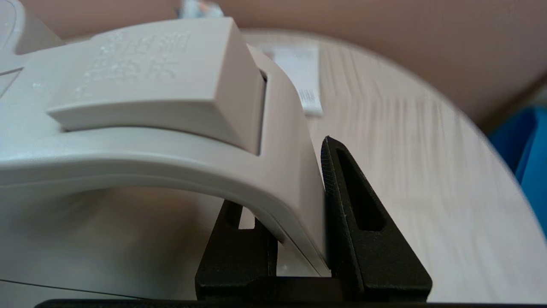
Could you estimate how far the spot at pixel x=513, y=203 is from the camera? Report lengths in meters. approx. 0.276 m
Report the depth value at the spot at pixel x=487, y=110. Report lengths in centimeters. approx. 60.6 cm
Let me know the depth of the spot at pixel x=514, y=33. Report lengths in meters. approx. 0.427 m
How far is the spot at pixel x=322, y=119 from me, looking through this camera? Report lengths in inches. approx. 13.2 in
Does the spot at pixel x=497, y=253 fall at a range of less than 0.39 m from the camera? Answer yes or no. yes
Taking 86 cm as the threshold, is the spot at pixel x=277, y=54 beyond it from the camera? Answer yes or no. no
